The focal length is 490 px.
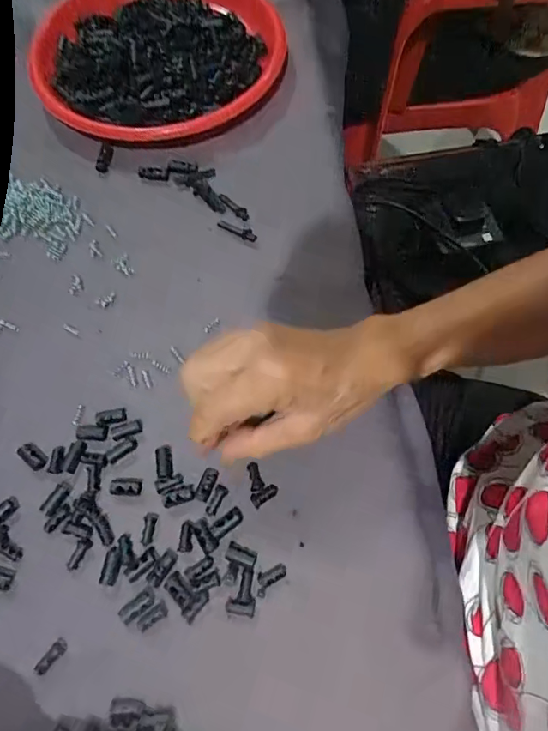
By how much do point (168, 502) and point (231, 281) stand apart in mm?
166

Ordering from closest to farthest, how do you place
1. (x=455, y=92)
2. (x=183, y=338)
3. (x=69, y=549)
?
(x=69, y=549), (x=183, y=338), (x=455, y=92)

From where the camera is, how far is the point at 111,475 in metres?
0.32

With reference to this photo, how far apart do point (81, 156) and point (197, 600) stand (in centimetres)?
36.1

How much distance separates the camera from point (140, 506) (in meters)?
0.31

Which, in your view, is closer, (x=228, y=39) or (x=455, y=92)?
(x=228, y=39)

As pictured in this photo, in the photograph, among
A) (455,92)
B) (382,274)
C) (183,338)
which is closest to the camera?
(183,338)

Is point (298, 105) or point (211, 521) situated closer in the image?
point (211, 521)

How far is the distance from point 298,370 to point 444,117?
611 millimetres

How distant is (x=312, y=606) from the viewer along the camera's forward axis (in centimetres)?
28.5

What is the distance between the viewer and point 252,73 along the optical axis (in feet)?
1.45

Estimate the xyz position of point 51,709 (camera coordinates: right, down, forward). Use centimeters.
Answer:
(-11.8, 18.3, 27.0)

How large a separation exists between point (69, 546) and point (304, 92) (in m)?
0.42

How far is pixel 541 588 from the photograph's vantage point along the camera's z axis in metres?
0.25

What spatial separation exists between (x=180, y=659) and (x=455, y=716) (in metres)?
0.15

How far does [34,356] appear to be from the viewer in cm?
35.2

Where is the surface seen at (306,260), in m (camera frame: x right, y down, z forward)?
(0.025, -0.079, 0.369)

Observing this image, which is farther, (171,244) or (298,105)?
(298,105)

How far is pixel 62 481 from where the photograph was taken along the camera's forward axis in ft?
1.03

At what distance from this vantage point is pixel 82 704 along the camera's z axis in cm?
27.0

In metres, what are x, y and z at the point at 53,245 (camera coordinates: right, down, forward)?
(-0.172, -0.093, 0.386)

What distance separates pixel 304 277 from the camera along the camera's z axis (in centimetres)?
36.8

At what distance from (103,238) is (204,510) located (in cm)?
22.3
